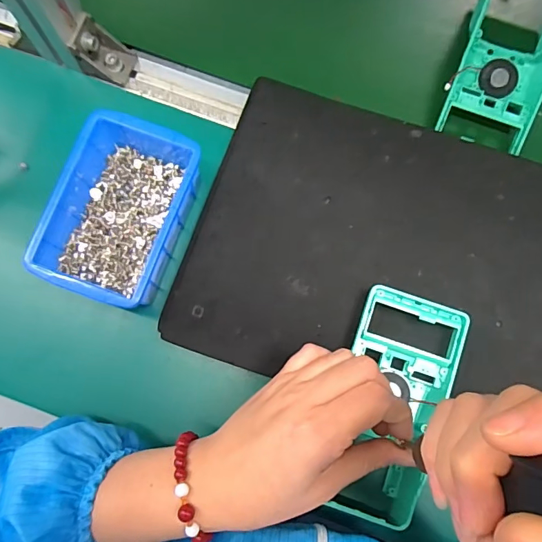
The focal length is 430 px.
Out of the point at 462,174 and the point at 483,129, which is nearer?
the point at 462,174

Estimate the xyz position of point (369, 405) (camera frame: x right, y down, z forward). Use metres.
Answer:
(0.056, 0.076, 0.236)

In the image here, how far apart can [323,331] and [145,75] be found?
0.301 m

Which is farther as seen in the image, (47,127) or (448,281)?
(47,127)

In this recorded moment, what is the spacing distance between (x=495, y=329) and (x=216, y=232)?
0.244 meters

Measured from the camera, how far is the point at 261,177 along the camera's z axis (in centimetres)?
37.4

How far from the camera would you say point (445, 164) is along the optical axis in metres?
0.379

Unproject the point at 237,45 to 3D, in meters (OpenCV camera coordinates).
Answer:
(-0.046, -0.308, 0.617)

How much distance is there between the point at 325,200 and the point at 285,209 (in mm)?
35

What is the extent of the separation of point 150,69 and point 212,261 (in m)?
0.211

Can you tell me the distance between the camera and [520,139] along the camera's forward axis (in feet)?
1.325

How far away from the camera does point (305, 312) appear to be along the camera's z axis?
0.353m

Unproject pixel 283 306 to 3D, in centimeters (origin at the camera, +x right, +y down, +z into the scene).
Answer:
(1.1, 3.0, 35.5)

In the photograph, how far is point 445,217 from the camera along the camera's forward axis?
369mm

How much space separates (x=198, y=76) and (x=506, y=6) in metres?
0.330

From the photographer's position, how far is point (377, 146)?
38.1 cm

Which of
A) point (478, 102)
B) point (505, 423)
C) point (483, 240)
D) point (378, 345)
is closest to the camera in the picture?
point (505, 423)

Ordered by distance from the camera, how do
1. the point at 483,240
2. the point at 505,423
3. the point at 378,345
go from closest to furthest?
the point at 505,423 < the point at 378,345 < the point at 483,240

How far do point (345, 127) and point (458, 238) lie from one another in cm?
13.7

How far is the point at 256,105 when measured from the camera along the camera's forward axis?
0.396 m

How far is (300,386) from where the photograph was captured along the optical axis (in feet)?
0.823

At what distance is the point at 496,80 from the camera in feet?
1.352

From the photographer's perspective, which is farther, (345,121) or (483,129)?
(483,129)
